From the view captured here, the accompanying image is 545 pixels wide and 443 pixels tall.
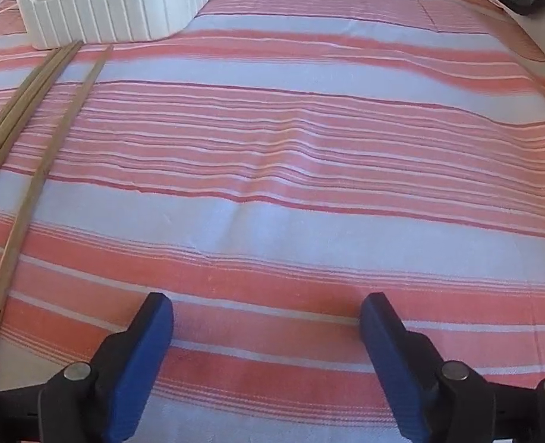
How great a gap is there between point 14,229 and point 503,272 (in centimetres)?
21.4

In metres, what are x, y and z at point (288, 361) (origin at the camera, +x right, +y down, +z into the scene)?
(0.005, 0.045, 0.112)

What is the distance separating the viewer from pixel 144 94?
0.195 meters

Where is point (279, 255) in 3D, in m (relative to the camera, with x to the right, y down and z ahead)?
(0.003, 0.013, 0.135)

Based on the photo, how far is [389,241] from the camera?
138 mm

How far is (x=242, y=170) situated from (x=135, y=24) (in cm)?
16.4

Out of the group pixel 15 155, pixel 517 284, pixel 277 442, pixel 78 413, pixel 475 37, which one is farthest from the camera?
pixel 475 37

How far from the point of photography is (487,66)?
211 millimetres

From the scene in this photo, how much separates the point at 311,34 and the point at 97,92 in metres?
0.152

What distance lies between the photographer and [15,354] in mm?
106

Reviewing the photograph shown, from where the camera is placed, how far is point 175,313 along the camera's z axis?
121 mm

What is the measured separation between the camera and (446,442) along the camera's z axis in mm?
54

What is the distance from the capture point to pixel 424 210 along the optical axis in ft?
0.479

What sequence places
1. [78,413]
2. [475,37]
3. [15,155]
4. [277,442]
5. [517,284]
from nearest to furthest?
[78,413] < [277,442] < [517,284] < [15,155] < [475,37]

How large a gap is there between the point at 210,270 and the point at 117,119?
0.364 feet

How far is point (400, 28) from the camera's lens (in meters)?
0.244

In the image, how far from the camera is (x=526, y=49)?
24.2 cm

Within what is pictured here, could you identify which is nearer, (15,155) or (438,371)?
(438,371)

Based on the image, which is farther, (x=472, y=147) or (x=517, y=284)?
(x=472, y=147)

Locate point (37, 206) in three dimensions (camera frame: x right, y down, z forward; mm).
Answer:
(-111, -6, 147)

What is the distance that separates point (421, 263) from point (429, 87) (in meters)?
0.125

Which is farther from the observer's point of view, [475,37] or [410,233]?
[475,37]

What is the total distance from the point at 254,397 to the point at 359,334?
4.1 centimetres
